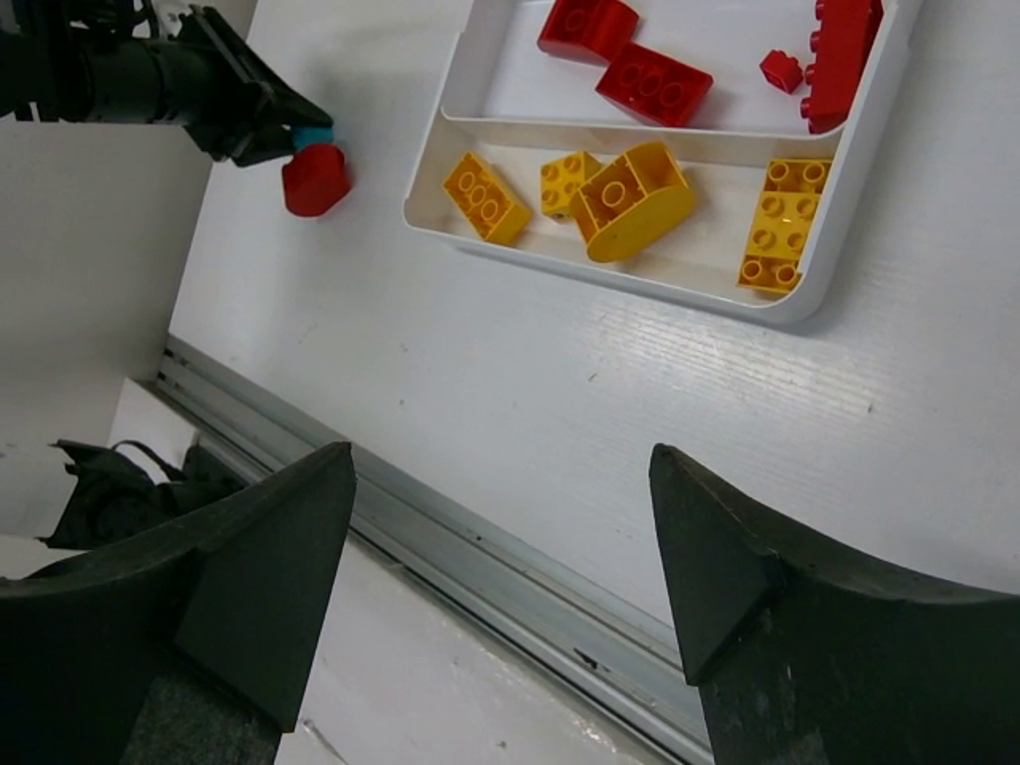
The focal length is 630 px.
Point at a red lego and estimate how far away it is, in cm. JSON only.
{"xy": [646, 83], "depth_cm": 33.9}
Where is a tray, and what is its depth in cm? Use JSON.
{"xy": [521, 107], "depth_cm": 42.0}
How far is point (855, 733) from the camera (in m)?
0.063
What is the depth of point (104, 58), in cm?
39.3
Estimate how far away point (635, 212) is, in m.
0.315
